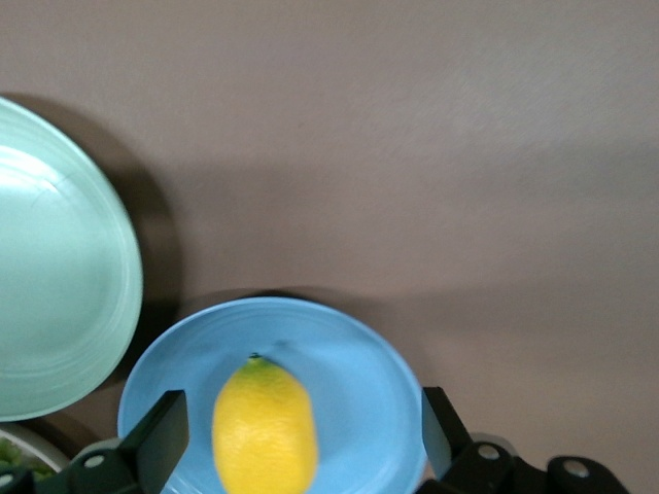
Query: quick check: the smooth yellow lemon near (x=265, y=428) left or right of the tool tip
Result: Left
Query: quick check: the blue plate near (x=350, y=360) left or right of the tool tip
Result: Right
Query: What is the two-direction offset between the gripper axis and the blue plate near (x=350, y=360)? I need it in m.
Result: Right: 0.024 m, down: 0.025 m
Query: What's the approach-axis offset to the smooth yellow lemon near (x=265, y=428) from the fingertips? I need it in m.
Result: 0.046 m
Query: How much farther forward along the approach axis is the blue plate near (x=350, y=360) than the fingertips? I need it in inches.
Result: 3.7 in
